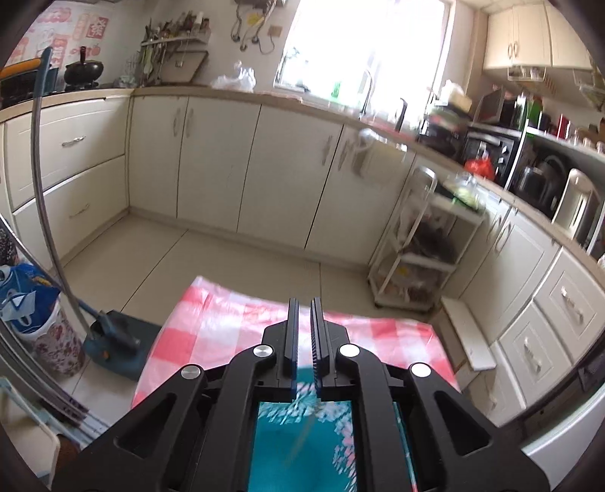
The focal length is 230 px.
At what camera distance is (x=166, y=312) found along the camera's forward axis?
76.9cm

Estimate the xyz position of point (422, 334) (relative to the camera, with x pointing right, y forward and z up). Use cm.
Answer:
(24.7, 40.3, -17.8)

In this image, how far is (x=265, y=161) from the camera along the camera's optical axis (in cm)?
100.6

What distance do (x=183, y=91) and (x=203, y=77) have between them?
0.550 metres

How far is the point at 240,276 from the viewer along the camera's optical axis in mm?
1054

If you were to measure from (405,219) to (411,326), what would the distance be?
73.1 centimetres

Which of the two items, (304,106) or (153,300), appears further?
(304,106)

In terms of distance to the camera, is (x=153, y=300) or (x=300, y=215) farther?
(x=300, y=215)

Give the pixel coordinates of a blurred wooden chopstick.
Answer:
(302, 435)

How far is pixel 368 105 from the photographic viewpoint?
4.302ft

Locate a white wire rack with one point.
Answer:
(415,246)

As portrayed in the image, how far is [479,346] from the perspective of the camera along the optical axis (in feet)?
2.071

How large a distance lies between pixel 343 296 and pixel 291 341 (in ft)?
3.533

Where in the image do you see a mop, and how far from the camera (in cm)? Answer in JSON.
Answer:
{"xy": [114, 340], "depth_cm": 50.3}

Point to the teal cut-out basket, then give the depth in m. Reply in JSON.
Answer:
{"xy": [272, 446], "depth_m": 0.178}

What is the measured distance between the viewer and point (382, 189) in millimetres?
1041

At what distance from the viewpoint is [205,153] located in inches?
38.89

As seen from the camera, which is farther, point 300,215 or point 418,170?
point 300,215

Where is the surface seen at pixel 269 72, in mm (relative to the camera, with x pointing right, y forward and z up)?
(-205, 1204, 1129)

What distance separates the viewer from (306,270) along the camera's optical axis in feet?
4.015

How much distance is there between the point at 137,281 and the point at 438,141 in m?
1.784
